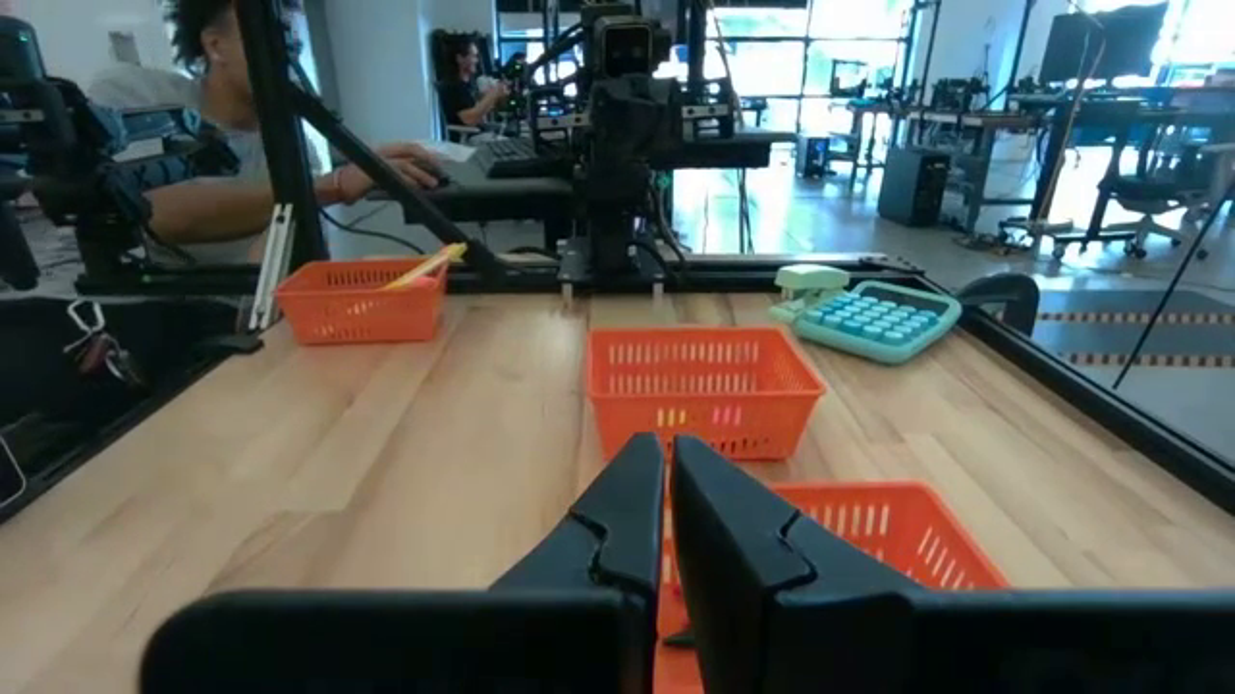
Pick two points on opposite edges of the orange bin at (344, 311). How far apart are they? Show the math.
True size ~ 14.8 cm
Opposite edges: (281, 305), (443, 298)
Size in pixels = sqrt((443 - 281)**2 + (305 - 298)**2) = 162 px
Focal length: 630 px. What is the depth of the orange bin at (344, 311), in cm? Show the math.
Distance = focal length * true size / size in pixels = 630 * 14.8 / 162 = 57.6 cm
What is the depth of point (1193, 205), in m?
3.532
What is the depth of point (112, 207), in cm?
68.8
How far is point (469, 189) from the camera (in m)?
1.100
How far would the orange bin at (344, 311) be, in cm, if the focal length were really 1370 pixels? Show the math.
Distance = focal length * true size / size in pixels = 1370 * 14.8 / 162 = 125.2 cm
